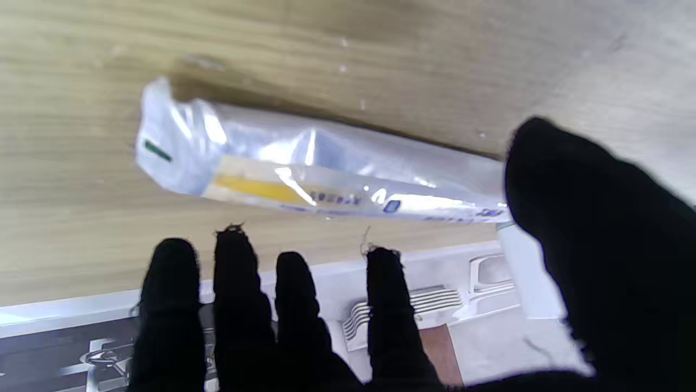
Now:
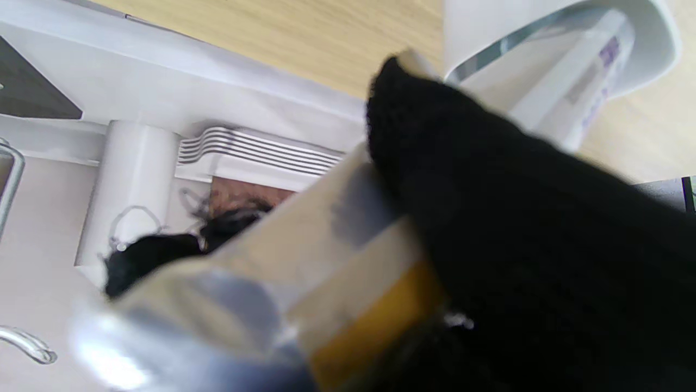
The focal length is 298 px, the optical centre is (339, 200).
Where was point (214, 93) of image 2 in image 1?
[348, 281]
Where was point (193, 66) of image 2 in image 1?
[332, 270]
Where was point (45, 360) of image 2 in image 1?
out of view
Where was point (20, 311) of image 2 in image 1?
out of view
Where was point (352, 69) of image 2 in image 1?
[434, 244]
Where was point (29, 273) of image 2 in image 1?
out of view
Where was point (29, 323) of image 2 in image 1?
out of view
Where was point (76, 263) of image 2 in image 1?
out of view
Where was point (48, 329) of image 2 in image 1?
out of view
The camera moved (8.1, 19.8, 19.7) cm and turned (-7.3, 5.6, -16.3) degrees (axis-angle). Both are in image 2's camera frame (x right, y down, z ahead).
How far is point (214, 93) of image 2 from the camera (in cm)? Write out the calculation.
In image 1: (348, 281)
Lens distortion: small
Without the rotation = (348, 281) rotated by (7.3, -5.6, 16.3) degrees = (302, 237)
Disparity in y = 237 - 93 = 144 px
Pixels from centre = 237 - 200 = 37 px
Depth = (focal length * move down - pixels from centre * move ahead) / disparity = (298 * 19.8 - 37 * 19.7) / 144 = (5900.4 - 728.9) / 144 = 5171.5 / 144 = 35.9 cm
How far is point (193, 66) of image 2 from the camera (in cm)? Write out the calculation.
In image 1: (332, 270)
Lens distortion: small
Without the rotation = (332, 270) rotated by (7.3, -5.6, 16.3) degrees = (290, 223)
Disparity in y = 223 - 66 = 157 px
Pixels from centre = 223 - 200 = 23 px
Depth = (focal length * move down - pixels from centre * move ahead) / disparity = (298 * 19.8 - 23 * 19.7) / 157 = (5900.4 - 453.1) / 157 = 5447.3 / 157 = 34.7 cm
